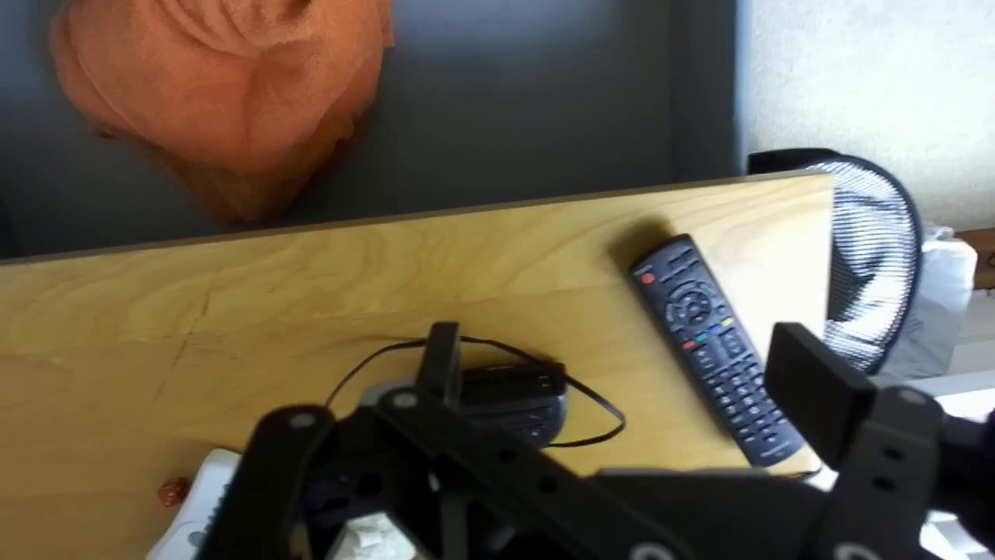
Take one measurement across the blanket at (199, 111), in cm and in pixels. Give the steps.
Physical size ≈ 25.7 cm
Endpoints: (79, 111), (364, 111)
Size in pixels = 364 - 79 = 285 px
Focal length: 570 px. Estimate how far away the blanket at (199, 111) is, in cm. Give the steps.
Distance from the camera = focal length · physical size / size in pixels = 570 · 25.7 / 285 = 51.4 cm
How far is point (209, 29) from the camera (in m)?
0.435
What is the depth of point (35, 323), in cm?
41.4
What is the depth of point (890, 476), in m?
0.084
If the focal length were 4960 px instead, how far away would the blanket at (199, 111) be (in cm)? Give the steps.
Distance from the camera = focal length · physical size / size in pixels = 4960 · 25.7 / 285 = 447.3 cm
